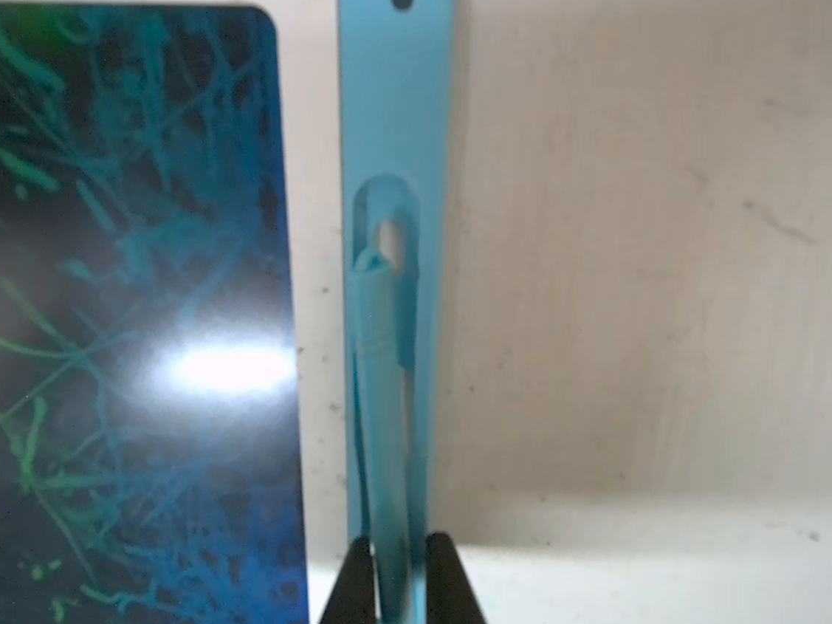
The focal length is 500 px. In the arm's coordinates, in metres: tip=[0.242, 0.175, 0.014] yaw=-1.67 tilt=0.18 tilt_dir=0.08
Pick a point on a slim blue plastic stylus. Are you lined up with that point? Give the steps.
Slim blue plastic stylus: at (381, 388)
Where the gripper would land: (389, 569)
Error right in the picture ≈ -0.002 m
Error up in the picture ≈ 0.037 m
Picture right, in the arm's axes = (cos(yaw), sin(yaw)) = (cos(-1.67), sin(-1.67)) = (-0.099, -0.995)
Picture up, in the arm's axes = (-sin(yaw), cos(yaw)) = (0.995, -0.099)
Move = error right × picture right + error up × picture up = -0.002 × (-0.099, -0.995) + 0.037 × (0.995, -0.099) = (0.037, -0.002) m
Target = tip + move = (0.242, 0.175) + (0.037, -0.002) = (0.279, 0.173) m
Length of the move = √(0.037² + (-0.002)²) = 0.037 m
Lined up (within 0.02 m)? 0.037 ≥ 0.02, so no
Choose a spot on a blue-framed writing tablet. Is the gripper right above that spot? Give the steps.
Blue-framed writing tablet: at (414, 81)
Where the gripper would land: (389, 569)
Error right in the picture ≈ 0.004 m
Error up in the picture ≈ 0.083 m
Picture right, in the arm's axes = (cos(yaw), sin(yaw)) = (cos(-1.67), sin(-1.67)) = (-0.099, -0.995)
Picture up, in the arm's axes = (-sin(yaw), cos(yaw)) = (0.995, -0.099)
Move = error right × picture right + error up × picture up = 0.004 × (-0.099, -0.995) + 0.083 × (0.995, -0.099) = (0.082, -0.012) m
Target = tip + move = (0.242, 0.175) + (0.082, -0.012) = (0.324, 0.163) m
Length of the move = √(0.082² + (-0.012)²) = 0.083 m
Lined up (within 0.02 m)? 0.083 ≥ 0.02, so no
